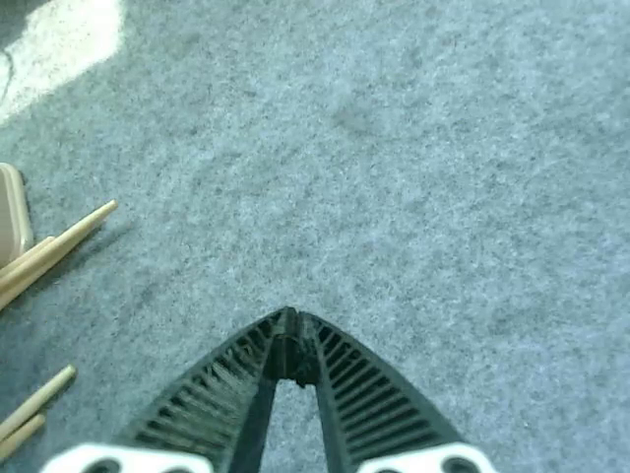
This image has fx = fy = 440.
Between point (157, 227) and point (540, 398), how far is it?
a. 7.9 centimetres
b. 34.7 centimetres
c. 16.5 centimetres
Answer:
c
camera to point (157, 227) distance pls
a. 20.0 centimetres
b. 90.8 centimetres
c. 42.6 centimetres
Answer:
a
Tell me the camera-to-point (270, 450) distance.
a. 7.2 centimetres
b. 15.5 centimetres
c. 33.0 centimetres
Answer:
b
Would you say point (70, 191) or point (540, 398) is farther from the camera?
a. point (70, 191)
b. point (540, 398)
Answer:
a
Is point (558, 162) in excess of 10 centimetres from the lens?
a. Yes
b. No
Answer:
a
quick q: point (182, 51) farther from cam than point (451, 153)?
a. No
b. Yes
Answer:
b
